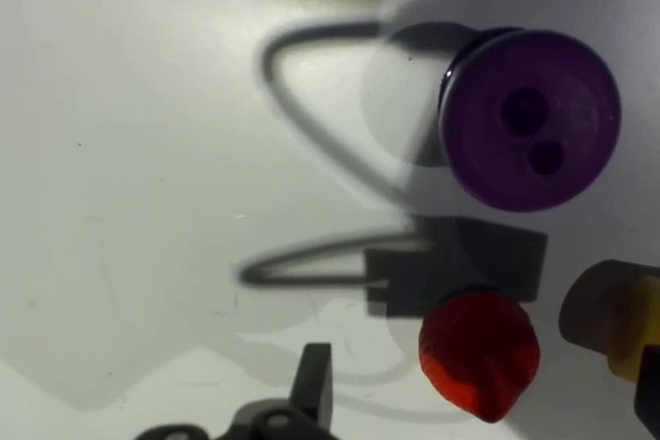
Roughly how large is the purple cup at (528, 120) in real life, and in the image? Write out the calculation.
Physical span ≈ 4.4 cm
Opposite edges: (521, 211), (537, 30)
Apparent span = sqrt((537 - 521)^2 + (211 - 30)^2) = 182 px
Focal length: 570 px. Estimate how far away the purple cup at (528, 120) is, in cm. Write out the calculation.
Distance from the camera = focal length * physical span / apparent span = 570 * 4.4 / 182 = 13.8 cm
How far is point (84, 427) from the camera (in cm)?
27.6
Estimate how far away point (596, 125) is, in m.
0.142
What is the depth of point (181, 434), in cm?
10.7
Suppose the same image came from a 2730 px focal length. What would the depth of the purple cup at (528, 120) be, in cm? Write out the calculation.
Distance from the camera = focal length * physical span / apparent span = 2730 * 4.4 / 182 = 66.0 cm
